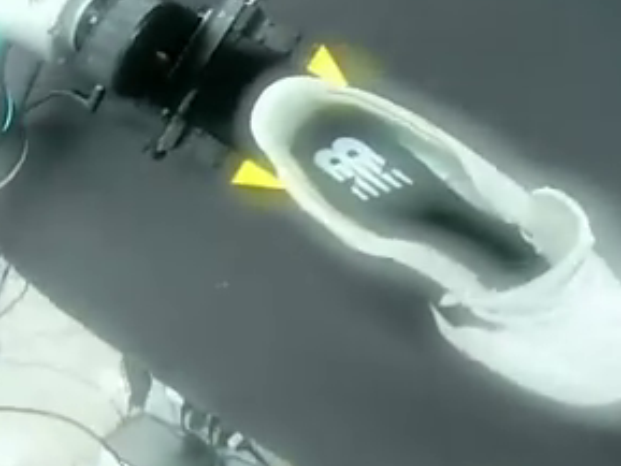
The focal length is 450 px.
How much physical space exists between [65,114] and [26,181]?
8.4cm

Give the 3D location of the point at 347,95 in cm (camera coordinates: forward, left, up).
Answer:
(24.4, -2.0, 7.7)

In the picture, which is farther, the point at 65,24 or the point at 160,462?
the point at 160,462

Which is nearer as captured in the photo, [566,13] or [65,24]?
[65,24]

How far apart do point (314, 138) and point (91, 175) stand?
22.8cm

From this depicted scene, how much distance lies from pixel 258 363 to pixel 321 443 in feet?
0.266

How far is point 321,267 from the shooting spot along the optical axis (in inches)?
13.10

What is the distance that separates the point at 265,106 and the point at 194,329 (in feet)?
0.688

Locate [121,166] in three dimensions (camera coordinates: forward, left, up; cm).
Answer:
(38.0, 16.7, 6.5)

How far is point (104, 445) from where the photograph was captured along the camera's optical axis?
917 mm

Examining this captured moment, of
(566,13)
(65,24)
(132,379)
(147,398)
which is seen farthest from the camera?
(132,379)

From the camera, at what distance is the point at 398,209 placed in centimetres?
28.8

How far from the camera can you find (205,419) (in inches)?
40.13

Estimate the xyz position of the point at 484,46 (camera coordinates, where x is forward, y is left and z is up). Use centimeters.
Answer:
(30.6, -12.8, 14.7)

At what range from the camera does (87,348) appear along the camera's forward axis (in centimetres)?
130.8

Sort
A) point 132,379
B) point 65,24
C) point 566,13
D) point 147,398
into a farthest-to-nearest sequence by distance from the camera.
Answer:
point 132,379 > point 147,398 > point 566,13 > point 65,24

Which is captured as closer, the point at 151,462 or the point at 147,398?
the point at 151,462

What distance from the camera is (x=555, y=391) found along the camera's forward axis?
0.245 metres

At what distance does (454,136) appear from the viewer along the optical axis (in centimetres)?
31.1

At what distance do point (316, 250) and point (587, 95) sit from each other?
24.1cm

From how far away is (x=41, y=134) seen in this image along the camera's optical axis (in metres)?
0.410

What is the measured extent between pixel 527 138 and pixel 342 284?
17.4 centimetres

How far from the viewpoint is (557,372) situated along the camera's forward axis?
23.7cm
